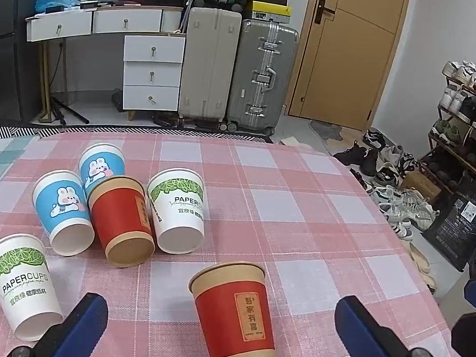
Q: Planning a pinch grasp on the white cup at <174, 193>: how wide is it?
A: approx. 60 millimetres
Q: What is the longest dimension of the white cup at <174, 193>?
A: approx. 104 millimetres
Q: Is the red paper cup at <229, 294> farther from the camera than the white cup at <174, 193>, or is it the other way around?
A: the white cup
